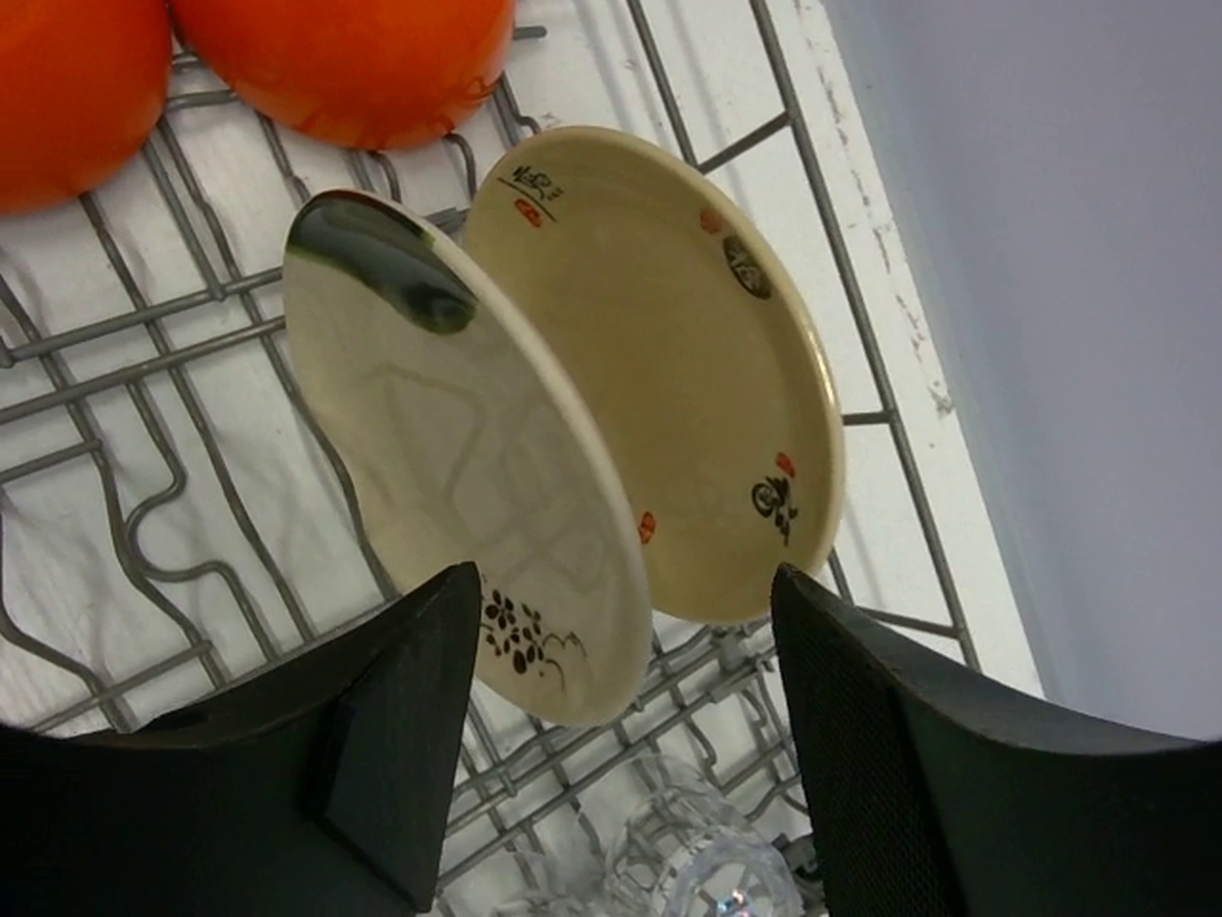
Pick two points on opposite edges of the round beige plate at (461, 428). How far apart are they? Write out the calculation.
Real span ≈ 14.3 cm
Opposite edges: (349, 191), (593, 723)
Span in pixels = √((593 - 349)² + (723 - 191)²) = 585 px
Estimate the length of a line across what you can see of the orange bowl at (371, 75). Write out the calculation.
Real span ≈ 8.6 cm
Opposite edges: (218, 74), (499, 74)
Span in pixels = 499 - 218 = 281 px
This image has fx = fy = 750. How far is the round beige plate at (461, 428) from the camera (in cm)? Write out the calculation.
Depth = focal length · real span / span in pixels = 750 · 14.3 / 585 = 18.3 cm
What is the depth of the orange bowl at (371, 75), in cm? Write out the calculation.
Depth = focal length · real span / span in pixels = 750 · 8.6 / 281 = 23.0 cm
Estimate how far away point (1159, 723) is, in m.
0.420
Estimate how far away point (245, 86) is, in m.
0.226
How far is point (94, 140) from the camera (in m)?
0.201
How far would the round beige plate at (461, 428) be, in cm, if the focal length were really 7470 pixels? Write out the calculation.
Depth = focal length · real span / span in pixels = 7470 · 14.3 / 585 = 182.6 cm
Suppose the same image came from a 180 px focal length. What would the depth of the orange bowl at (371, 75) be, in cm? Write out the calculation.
Depth = focal length · real span / span in pixels = 180 · 8.6 / 281 = 5.5 cm
